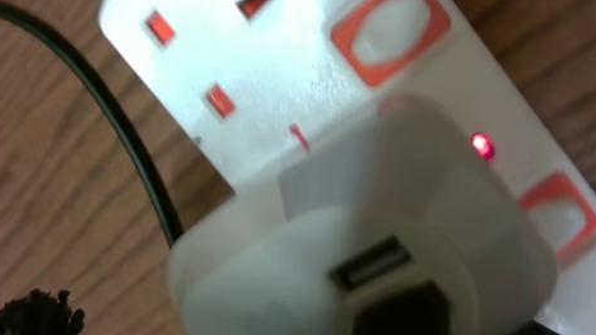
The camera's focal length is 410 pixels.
the point at (502, 292) camera range = 2.5 in
depth reading for the point at (186, 153) = 5.3 in
the point at (54, 23) depth from viewpoint = 5.0 in
measured depth of the point at (246, 66) = 3.7 in
straight-line distance the point at (294, 257) to the point at (246, 66) = 1.8 in
range the point at (306, 51) to the point at (54, 23) = 3.7 in
